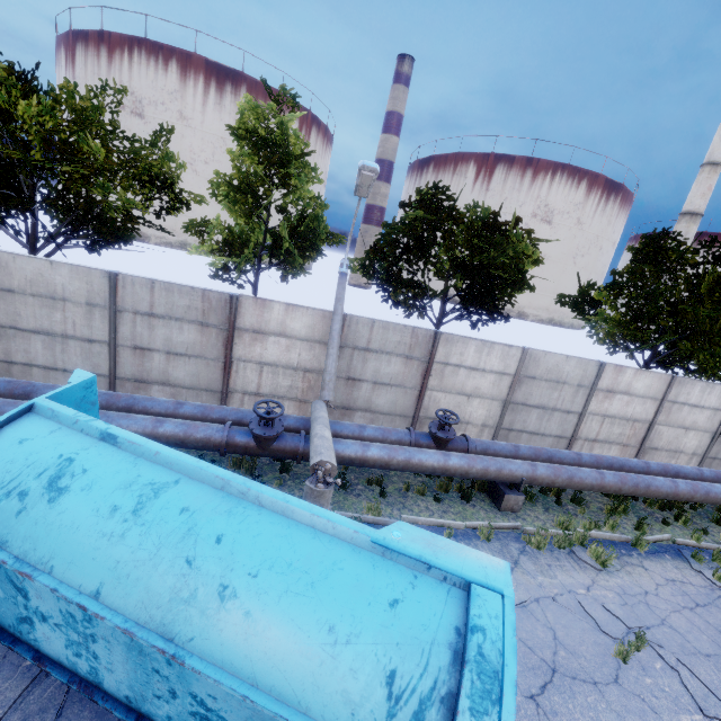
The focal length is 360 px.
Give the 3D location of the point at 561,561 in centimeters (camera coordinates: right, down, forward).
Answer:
(436, 436, 782)

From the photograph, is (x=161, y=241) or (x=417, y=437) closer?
(x=417, y=437)

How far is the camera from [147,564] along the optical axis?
3195mm

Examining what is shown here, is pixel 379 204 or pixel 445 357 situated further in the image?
pixel 379 204

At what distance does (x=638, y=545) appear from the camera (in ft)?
28.9

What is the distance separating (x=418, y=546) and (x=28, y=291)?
10758 millimetres

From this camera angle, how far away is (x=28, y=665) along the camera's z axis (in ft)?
13.6

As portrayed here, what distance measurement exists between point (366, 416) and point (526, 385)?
528 cm

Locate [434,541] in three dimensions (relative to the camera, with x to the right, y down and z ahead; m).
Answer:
(0.72, 1.75, 3.49)

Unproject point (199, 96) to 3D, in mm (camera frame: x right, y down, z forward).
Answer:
(-26496, -43602, 59500)

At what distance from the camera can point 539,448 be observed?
399 inches

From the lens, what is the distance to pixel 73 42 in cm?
5897

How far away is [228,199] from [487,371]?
11443 mm

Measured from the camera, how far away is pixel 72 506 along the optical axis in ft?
11.5

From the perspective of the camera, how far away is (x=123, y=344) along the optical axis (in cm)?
950

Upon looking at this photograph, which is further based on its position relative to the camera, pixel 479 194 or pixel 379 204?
pixel 479 194

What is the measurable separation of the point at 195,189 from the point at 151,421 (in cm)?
6886

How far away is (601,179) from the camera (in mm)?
71312

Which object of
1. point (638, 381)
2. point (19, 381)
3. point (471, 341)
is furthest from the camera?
point (638, 381)

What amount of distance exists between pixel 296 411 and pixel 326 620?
26.6 feet

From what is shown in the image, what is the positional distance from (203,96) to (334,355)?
71.1 metres

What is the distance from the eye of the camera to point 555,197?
234 feet

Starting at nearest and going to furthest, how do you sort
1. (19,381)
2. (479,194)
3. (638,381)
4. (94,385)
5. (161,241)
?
(94,385) → (19,381) → (638,381) → (161,241) → (479,194)
